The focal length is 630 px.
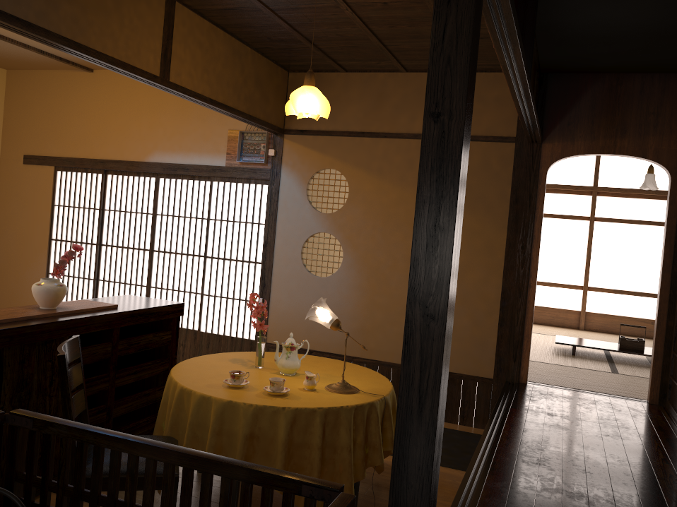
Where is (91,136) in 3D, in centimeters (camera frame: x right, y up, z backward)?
(-266, 126, -673)

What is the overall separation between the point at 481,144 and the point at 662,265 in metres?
1.72

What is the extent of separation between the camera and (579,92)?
5.06 metres

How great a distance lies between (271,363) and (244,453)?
3.31ft

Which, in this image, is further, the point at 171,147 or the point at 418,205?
the point at 171,147

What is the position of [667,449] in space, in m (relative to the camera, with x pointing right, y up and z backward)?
(1.99, -1.18, -3.80)

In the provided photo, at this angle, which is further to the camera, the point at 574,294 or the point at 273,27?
the point at 574,294

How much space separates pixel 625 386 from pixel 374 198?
2742 mm

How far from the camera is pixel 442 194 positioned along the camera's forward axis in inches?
60.9

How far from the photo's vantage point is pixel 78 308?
3.69 metres

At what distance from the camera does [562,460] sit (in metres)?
3.44

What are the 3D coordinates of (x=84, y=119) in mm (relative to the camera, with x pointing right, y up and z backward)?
(-2746, 1448, -6762)

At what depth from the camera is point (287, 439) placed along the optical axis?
3.08 meters

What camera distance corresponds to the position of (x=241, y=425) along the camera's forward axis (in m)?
3.10

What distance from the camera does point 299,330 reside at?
592cm

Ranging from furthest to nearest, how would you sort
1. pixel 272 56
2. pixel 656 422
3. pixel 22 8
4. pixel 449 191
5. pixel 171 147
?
pixel 171 147 > pixel 272 56 > pixel 656 422 > pixel 22 8 > pixel 449 191

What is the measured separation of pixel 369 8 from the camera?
4.07m

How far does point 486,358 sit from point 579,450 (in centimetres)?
172

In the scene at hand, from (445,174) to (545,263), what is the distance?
40.2ft

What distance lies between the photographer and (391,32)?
14.8 ft

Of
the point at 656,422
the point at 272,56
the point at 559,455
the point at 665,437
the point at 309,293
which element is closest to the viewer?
the point at 559,455

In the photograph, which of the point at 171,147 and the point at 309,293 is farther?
the point at 171,147

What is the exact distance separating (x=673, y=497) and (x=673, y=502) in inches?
2.7
